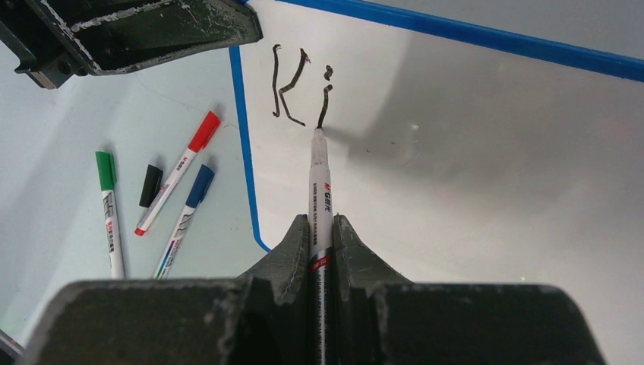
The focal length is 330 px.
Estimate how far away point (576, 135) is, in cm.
13.5
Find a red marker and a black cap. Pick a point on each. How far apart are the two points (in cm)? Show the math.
Red marker: at (211, 122), depth: about 31.8 cm
Black cap: at (155, 174), depth: about 32.5 cm
Offset in the image plane: about 7.8 cm
Depth offset = 32.5 - 31.8 = 0.7 cm
Straight-line distance = sqrt(offset in the image plane^2 + depth offset^2) = sqrt(7.8^2 + 0.7^2) = 7.8 cm
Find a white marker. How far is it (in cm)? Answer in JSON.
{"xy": [320, 212], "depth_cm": 13.3}
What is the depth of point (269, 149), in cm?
20.1
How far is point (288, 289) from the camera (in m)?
0.07
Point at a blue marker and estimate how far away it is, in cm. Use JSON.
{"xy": [206, 175], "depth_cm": 31.6}
